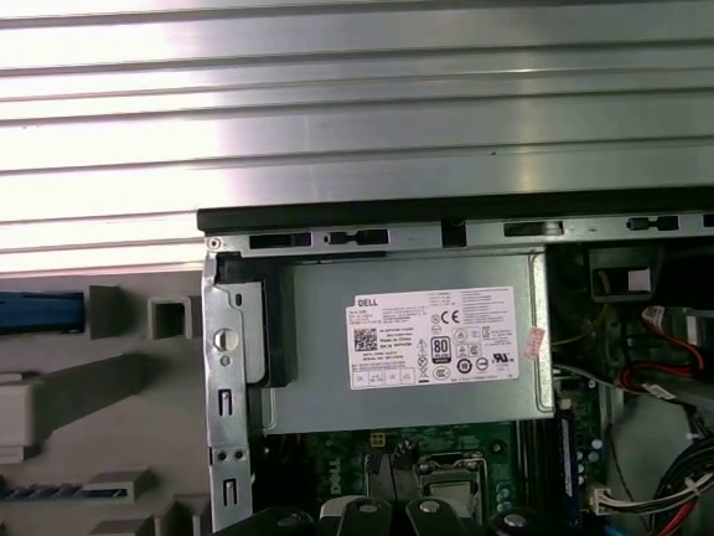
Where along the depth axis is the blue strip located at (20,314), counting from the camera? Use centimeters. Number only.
27.3
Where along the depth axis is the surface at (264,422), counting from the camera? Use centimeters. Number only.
21.9
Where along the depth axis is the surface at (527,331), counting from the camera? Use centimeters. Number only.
22.3
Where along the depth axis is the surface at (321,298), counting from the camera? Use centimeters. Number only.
22.2
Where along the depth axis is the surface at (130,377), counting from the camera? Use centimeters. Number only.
35.4
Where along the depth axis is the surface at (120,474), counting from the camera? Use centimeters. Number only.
35.7
